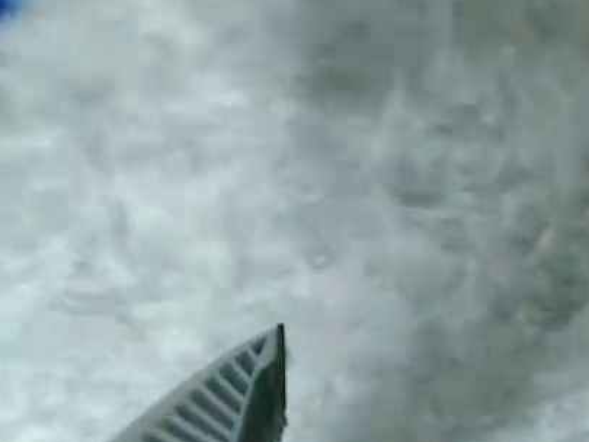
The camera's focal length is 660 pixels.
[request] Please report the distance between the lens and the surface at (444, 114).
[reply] about 149 mm
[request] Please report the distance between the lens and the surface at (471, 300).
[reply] about 182 mm
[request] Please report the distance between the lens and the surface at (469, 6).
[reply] about 136 mm
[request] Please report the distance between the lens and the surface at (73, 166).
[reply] about 157 mm
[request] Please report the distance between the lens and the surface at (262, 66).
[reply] about 143 mm
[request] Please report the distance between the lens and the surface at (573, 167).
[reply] about 158 mm
